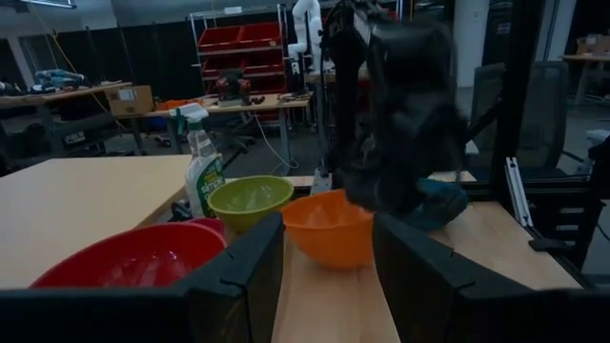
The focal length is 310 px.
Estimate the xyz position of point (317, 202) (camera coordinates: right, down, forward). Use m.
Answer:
(0.022, 0.059, 0.652)

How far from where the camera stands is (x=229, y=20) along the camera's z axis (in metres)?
4.040

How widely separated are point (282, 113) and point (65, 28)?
12.990 ft

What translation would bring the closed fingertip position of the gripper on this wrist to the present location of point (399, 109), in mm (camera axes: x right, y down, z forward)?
(86, -87, 210)

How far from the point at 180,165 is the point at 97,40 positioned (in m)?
4.665

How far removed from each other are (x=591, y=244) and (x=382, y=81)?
733mm

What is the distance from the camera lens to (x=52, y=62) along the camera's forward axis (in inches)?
179.44

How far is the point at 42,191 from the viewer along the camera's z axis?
880mm

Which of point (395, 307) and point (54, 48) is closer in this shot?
point (395, 307)

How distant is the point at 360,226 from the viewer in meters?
0.475

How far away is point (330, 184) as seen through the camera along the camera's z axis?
0.811m

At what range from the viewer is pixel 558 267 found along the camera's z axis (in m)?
0.499

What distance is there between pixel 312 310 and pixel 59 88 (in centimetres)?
431.3

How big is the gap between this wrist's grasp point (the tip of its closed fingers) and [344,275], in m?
0.449

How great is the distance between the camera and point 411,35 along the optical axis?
1.065 feet

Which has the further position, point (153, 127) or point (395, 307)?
point (153, 127)

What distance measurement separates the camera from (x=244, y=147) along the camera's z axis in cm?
368.9

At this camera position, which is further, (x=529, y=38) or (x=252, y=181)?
(x=252, y=181)

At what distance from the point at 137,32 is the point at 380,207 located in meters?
5.010

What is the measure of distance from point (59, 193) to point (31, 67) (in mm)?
5235

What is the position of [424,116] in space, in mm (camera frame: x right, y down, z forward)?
(110, -54, 288)

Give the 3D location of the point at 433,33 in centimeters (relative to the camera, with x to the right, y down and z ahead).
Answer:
(13.5, -15.1, 32.8)

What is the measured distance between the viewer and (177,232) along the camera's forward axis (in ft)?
1.746

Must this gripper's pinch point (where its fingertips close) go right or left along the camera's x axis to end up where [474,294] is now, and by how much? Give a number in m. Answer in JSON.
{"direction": "right", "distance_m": 0.021}

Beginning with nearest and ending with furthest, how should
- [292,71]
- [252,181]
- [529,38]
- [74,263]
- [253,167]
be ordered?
1. [74,263]
2. [529,38]
3. [252,181]
4. [292,71]
5. [253,167]

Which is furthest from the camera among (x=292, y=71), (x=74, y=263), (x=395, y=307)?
(x=292, y=71)

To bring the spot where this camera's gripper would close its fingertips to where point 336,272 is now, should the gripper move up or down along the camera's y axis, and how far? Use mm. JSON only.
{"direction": "down", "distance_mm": 151}
